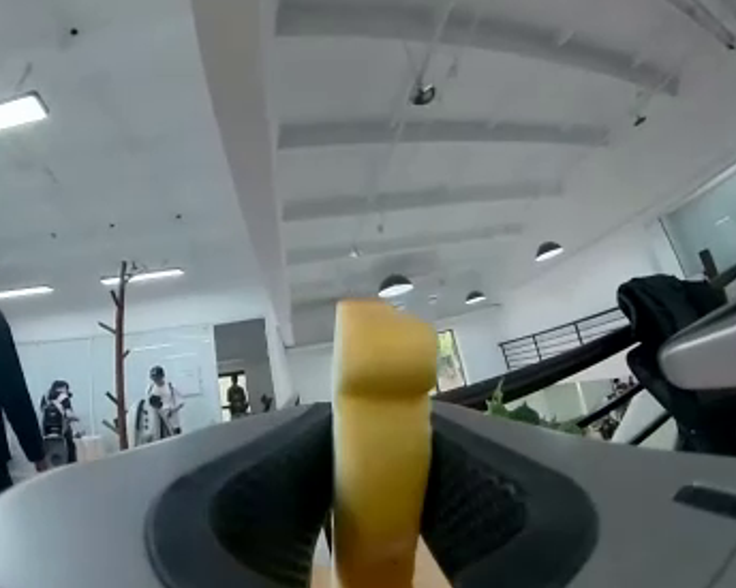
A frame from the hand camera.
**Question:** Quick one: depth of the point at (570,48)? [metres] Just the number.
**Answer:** 2.60

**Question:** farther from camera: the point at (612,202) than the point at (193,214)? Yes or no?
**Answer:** yes

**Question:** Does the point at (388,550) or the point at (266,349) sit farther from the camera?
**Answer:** point at (266,349)

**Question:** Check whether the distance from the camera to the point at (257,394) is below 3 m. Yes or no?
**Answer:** no

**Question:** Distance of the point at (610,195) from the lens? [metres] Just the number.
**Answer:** 5.28

